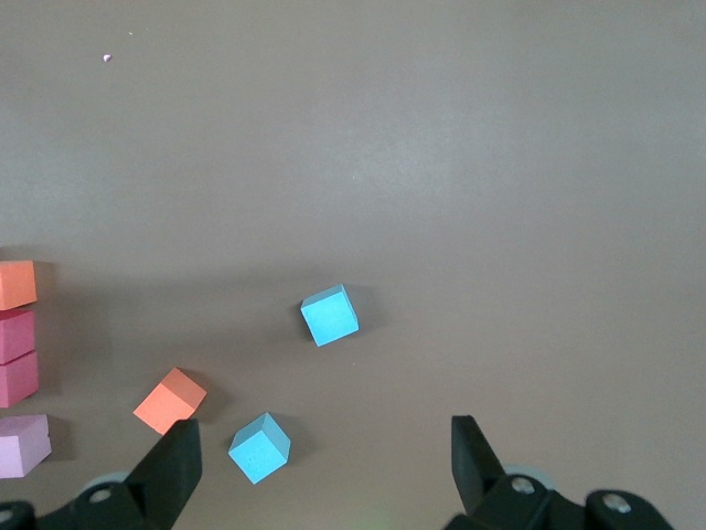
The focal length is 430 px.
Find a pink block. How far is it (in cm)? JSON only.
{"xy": [25, 446], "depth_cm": 59.0}
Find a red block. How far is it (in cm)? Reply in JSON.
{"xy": [20, 372], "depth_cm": 58.5}
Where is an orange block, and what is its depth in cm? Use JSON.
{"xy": [178, 396], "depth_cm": 58.3}
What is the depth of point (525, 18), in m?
0.585
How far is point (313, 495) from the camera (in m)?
0.671
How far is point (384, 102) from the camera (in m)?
0.593
